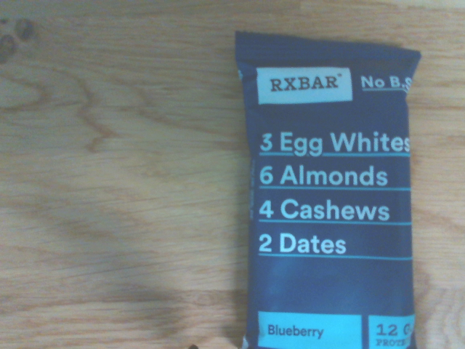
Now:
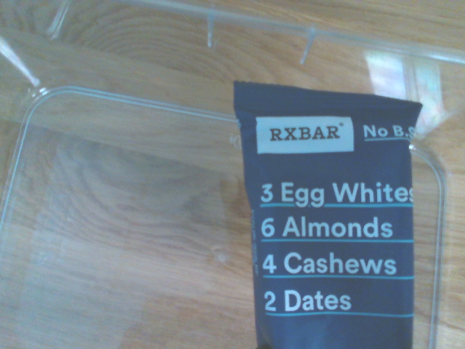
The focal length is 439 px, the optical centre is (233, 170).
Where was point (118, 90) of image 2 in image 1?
out of view
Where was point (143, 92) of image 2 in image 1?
out of view
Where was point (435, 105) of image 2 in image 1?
out of view
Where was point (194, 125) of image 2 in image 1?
out of view
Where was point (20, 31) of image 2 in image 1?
out of view
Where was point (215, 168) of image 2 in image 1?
out of view
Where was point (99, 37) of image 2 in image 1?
out of view
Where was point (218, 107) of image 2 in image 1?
out of view
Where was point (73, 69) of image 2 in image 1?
out of view
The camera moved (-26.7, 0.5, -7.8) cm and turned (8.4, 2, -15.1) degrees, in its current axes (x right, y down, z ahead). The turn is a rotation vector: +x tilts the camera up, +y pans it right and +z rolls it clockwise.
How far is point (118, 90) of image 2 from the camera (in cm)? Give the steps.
In image 1: out of view, so can't triangulate
Depth by eye ≈ 25.5 cm
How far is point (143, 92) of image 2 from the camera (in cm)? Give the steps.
In image 1: out of view, so can't triangulate
Depth by eye ≈ 25.5 cm
